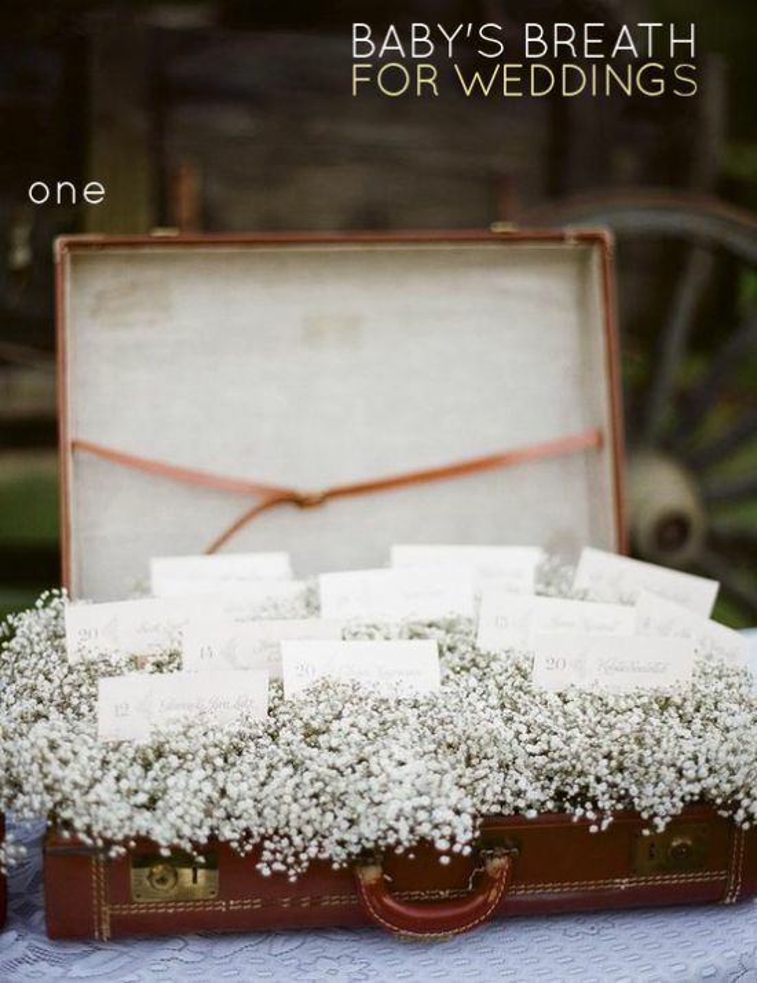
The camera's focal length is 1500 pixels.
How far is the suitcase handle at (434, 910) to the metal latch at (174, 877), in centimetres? 17.4 centimetres
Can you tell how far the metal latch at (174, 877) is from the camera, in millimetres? 996 millimetres
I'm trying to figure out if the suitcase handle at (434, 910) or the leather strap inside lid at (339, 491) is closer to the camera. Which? The suitcase handle
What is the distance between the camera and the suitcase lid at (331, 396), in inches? 56.0 inches
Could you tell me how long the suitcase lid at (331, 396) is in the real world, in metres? 0.521 metres
